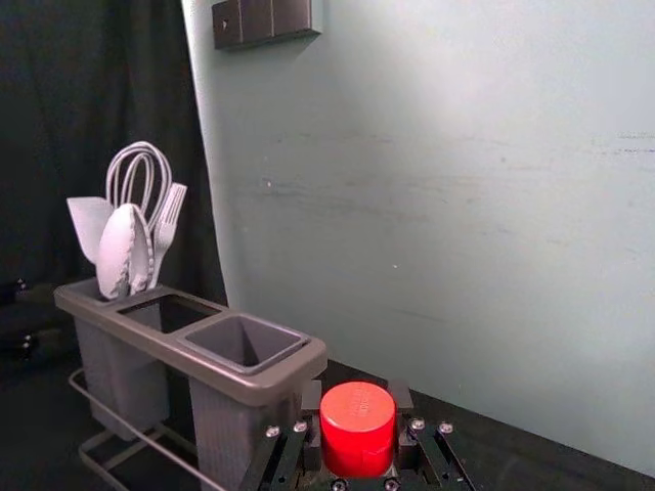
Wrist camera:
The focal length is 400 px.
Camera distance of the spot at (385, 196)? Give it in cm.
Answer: 75.6 cm
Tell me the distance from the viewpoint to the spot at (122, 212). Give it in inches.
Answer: 10.6 in
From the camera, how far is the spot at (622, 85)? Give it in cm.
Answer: 51.5 cm
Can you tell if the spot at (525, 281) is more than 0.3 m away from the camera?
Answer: yes
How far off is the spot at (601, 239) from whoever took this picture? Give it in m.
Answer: 0.575 m
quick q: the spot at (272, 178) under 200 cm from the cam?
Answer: yes
